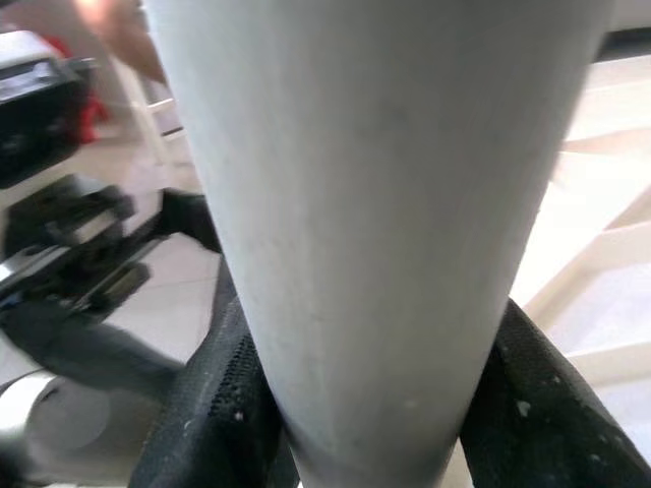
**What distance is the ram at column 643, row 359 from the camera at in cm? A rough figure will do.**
I don't see any ram in this image.

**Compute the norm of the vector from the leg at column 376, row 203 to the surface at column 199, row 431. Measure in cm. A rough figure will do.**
The segment joining the leg at column 376, row 203 and the surface at column 199, row 431 has a length of 4cm.

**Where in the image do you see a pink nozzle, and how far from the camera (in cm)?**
There isn't a pink nozzle in this view.

